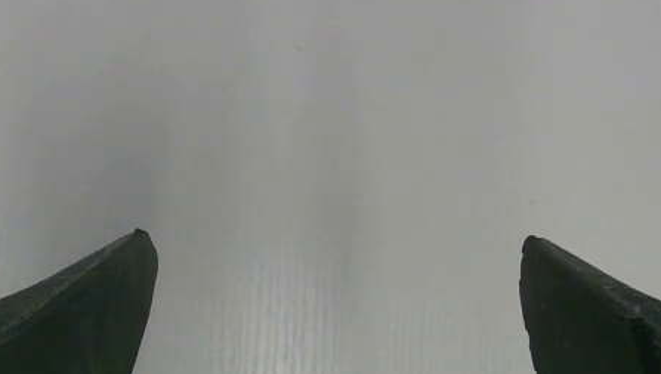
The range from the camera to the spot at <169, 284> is 268 millimeters.
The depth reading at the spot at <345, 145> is 312 millimeters.
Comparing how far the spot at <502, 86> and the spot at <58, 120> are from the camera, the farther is the spot at <502, 86>.
